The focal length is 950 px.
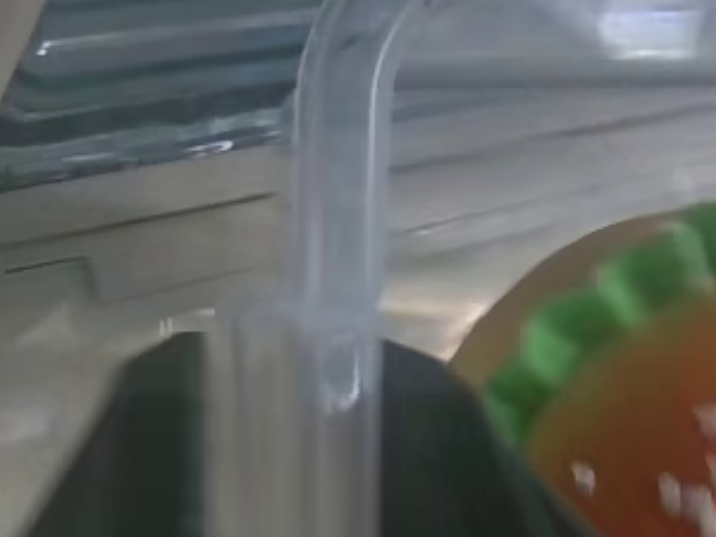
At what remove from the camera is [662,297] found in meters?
0.116

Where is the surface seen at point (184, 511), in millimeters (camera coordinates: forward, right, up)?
(72, -14, -19)

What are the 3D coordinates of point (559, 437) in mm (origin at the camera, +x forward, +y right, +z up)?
(107, 22, -19)

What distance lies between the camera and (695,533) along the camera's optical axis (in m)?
0.098

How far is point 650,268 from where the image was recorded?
0.119 metres

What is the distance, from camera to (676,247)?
0.399 feet

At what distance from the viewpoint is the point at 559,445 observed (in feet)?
0.349

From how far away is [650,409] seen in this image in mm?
103

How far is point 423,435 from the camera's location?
3.25 inches

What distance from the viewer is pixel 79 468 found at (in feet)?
0.248

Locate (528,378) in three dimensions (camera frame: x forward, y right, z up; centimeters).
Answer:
(11.3, 1.9, -1.3)

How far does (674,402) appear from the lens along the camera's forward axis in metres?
0.103
